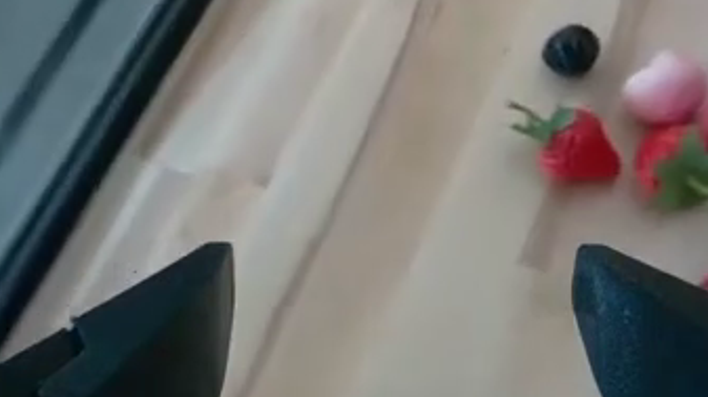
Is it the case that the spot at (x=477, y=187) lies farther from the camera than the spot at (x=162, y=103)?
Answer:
No.
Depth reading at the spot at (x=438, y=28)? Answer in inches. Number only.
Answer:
13.9
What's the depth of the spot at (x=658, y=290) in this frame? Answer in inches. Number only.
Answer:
3.4
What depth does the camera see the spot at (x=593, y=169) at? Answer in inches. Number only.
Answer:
11.4
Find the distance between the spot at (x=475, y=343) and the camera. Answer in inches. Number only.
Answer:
11.5
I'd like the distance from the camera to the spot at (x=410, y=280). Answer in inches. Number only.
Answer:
12.2
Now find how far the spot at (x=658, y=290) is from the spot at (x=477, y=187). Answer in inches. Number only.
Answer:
9.1
